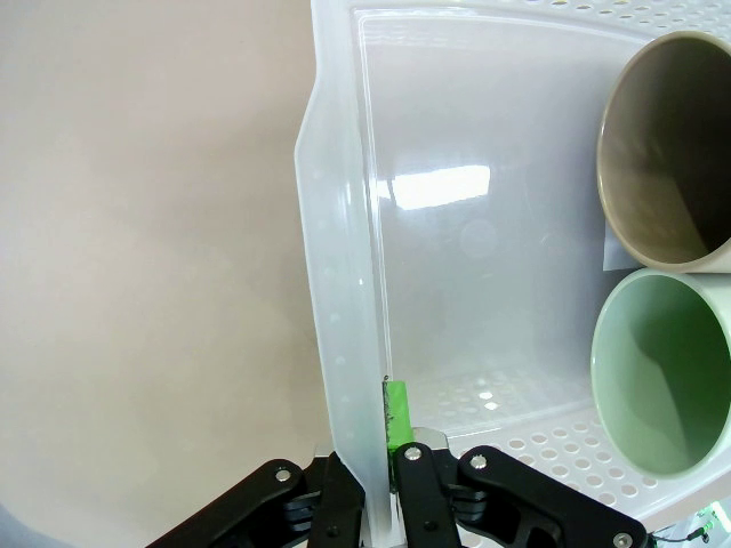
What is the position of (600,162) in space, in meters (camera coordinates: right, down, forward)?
(0.099, -0.049, 0.150)

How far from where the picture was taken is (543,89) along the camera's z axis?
0.15 metres

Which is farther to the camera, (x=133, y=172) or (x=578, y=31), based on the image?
(x=133, y=172)

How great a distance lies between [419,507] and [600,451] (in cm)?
14.3

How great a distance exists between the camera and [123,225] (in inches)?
7.10

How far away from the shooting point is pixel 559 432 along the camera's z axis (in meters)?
0.19

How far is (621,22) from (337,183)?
0.18m

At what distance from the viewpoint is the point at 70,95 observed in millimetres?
160

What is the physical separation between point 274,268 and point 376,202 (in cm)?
5.5

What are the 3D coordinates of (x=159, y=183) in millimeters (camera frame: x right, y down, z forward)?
(-96, -45, 174)

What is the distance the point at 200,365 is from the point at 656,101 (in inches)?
10.14

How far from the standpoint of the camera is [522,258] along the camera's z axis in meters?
0.18

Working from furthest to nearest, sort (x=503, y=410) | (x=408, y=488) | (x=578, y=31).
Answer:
(x=503, y=410)
(x=578, y=31)
(x=408, y=488)

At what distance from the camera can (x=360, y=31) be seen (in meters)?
0.15

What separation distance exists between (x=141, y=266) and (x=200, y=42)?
0.366ft

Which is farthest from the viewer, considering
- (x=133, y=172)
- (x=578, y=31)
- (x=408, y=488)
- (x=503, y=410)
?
(x=503, y=410)

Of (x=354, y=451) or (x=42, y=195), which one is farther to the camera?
(x=42, y=195)

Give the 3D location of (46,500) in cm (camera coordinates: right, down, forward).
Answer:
(-28.7, 19.9, 25.2)

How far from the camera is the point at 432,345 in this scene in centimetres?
19.5

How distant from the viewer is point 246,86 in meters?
0.16

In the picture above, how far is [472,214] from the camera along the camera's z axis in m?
0.17

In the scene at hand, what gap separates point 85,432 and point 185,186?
187 millimetres
